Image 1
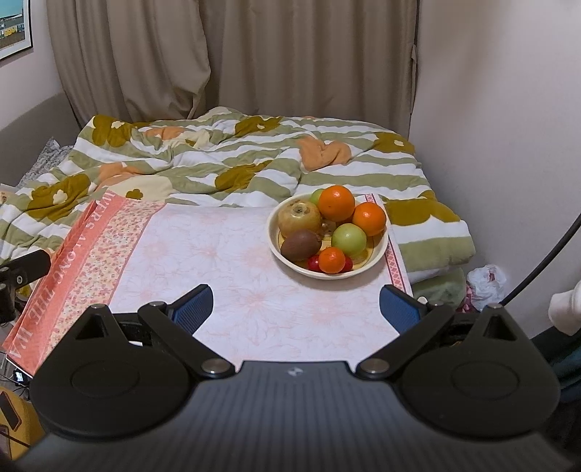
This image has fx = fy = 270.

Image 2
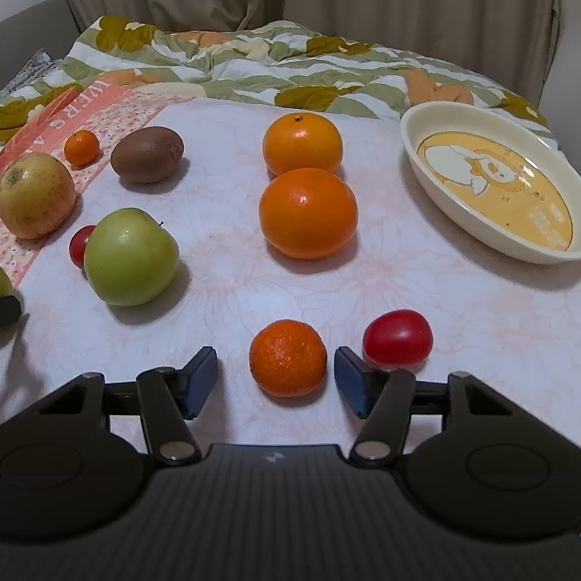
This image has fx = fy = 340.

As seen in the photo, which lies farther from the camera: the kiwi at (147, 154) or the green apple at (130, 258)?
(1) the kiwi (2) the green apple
1
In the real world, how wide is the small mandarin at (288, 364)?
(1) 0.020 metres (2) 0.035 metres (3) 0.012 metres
2
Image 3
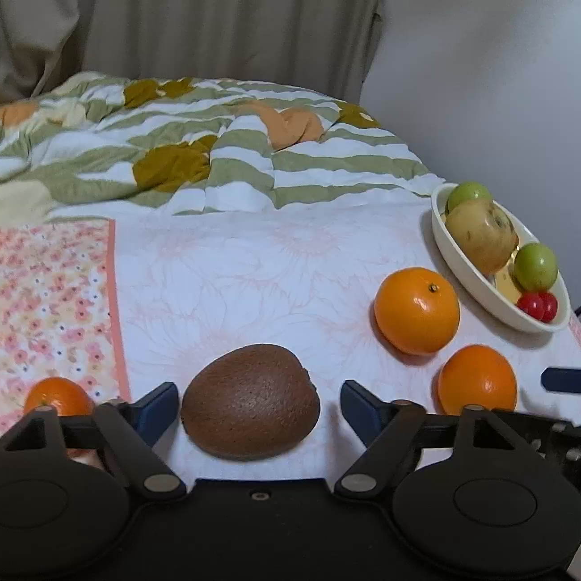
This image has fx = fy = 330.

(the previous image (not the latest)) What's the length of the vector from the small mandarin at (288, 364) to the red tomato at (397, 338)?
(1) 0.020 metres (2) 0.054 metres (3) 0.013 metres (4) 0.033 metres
2
